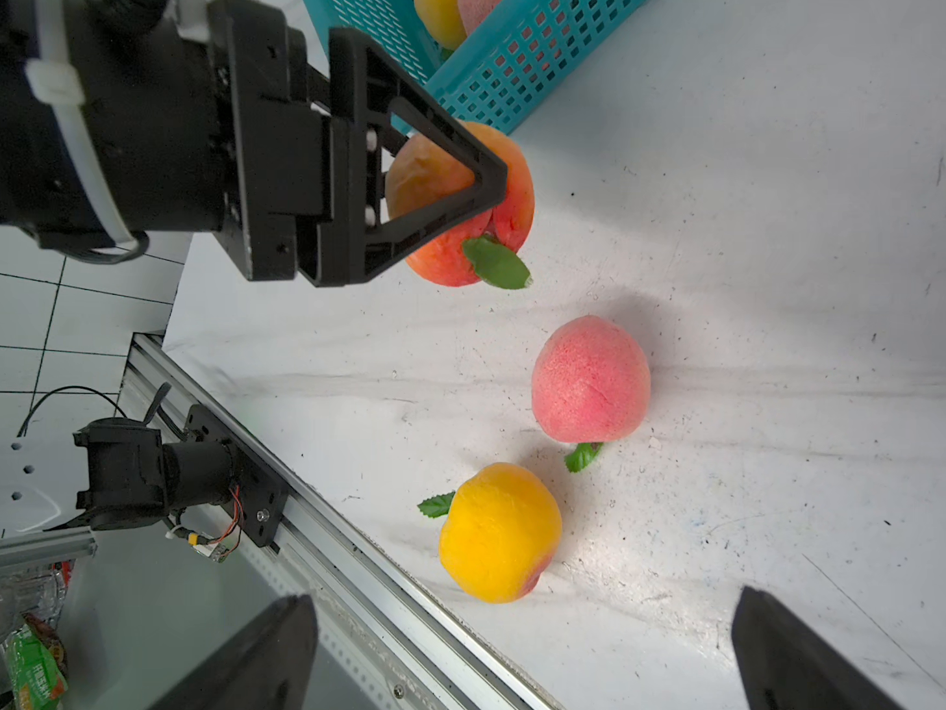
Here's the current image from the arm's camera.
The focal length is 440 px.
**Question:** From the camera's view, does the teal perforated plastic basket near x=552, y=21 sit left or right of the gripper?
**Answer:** right

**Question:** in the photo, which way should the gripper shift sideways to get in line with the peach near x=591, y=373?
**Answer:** right

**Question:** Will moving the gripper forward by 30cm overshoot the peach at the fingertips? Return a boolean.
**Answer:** true

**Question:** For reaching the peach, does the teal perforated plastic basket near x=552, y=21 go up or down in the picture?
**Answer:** down

